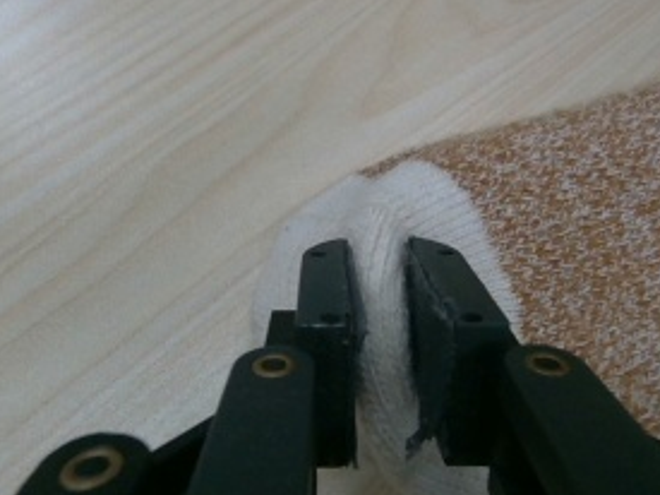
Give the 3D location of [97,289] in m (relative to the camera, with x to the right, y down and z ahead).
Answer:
(-0.064, 0.012, 0.145)

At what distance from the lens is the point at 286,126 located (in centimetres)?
16.8

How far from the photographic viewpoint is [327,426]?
0.258ft

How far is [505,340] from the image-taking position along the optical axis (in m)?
0.074

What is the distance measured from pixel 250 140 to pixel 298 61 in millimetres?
36

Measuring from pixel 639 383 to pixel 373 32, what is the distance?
5.45 inches

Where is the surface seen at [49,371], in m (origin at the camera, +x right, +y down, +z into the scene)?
(-0.073, 0.032, 0.136)

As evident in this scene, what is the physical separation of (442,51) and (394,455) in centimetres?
14.2

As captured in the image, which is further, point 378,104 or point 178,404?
point 378,104

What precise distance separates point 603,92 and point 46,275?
18.7cm

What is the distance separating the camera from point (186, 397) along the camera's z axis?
134 millimetres

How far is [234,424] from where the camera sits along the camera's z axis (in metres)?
0.062

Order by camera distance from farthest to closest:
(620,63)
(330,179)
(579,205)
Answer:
(620,63) → (330,179) → (579,205)

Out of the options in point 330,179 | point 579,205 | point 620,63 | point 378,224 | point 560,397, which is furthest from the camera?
point 620,63

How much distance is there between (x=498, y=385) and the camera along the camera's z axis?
74 millimetres

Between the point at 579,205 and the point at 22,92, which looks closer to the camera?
the point at 579,205

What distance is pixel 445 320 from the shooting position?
0.255 ft

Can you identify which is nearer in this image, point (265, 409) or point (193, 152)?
point (265, 409)

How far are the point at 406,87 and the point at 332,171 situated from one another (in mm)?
42

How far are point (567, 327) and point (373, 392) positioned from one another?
0.189 ft

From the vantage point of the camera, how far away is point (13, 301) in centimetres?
14.3

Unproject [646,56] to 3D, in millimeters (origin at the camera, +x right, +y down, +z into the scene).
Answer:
(115, -69, 186)

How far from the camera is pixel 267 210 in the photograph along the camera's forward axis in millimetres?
156
